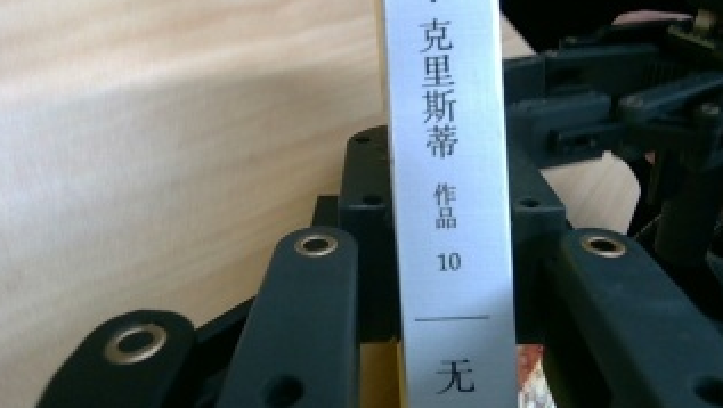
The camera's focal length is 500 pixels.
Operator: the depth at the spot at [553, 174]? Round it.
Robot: 13 inches
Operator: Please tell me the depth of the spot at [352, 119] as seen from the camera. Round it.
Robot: 9 inches
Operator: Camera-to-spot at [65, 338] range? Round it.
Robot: 5 inches
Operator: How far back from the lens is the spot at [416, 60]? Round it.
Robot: 3 inches
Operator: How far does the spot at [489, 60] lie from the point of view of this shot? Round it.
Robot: 3 inches
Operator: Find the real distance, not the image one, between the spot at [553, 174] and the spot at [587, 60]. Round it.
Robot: 6 inches
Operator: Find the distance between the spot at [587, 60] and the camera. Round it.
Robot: 8 inches
